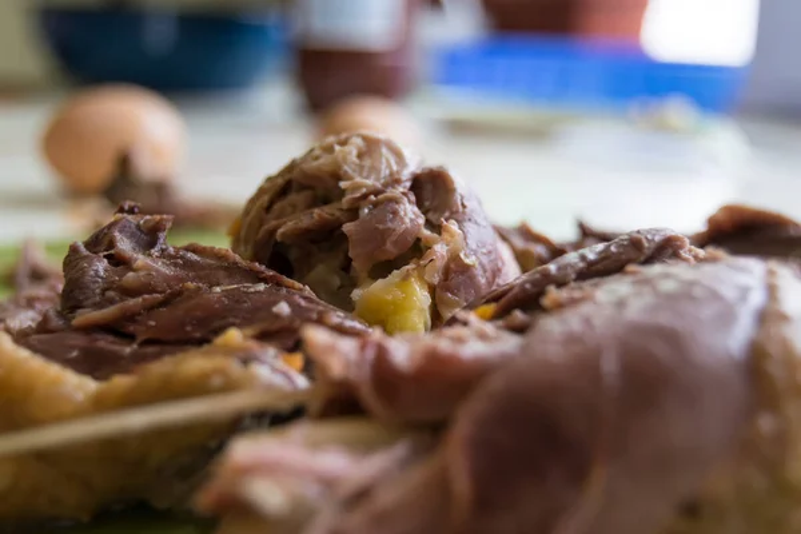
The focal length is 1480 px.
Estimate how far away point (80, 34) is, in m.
1.306
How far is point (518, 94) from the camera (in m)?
1.482
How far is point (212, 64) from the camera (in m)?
1.412
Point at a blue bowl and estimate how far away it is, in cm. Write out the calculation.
Pixel: (164, 46)
Edge pixels: (44, 38), (285, 54)
Span in the image = sqrt((285 - 44)^2 + (54 - 38)^2) = 242 px
Real span: about 22.0 cm
Depth = focal length * real span / span in the image = 1480 * 22.0 / 242 = 134.5 cm
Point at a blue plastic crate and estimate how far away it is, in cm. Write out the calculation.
Pixel: (578, 72)
Edge pixels: (434, 62), (741, 86)
Span in the image = sqrt((741 - 434)^2 + (86 - 62)^2) = 308 px
Real span: about 29.0 cm
Depth = focal length * real span / span in the image = 1480 * 29.0 / 308 = 139.4 cm
